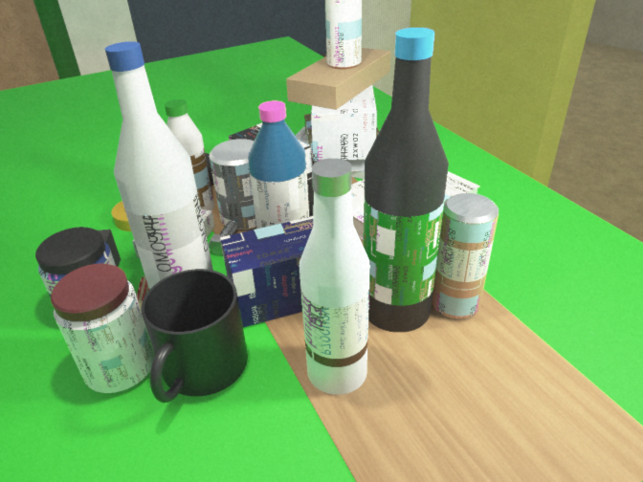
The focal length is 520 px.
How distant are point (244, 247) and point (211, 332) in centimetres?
12.6

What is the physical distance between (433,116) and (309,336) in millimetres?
1958

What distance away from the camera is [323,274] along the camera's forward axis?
419mm

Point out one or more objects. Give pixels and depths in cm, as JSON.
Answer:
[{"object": "bolt", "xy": [215, 239], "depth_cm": 67.3}, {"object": "bottle", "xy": [335, 285], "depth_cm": 42.0}, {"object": "jar", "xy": [103, 327], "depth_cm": 45.6}]

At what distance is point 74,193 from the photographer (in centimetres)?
83.9

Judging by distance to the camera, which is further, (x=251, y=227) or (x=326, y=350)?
(x=251, y=227)

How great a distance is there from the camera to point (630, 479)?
43.1cm

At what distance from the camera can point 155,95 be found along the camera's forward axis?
1199mm

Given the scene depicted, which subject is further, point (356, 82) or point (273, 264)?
point (356, 82)

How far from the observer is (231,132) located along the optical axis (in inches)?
39.69

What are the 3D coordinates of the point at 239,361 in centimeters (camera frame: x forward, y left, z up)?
(51.6, 8.2, -12.2)

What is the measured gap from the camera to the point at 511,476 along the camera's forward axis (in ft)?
1.424

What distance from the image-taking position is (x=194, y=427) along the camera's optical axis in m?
0.477

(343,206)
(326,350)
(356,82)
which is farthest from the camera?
(356,82)

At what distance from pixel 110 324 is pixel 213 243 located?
234 millimetres

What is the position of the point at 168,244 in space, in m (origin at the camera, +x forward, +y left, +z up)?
(0.521, 0.156, -0.003)

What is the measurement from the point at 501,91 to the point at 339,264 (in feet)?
5.453

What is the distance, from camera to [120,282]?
47.0 cm
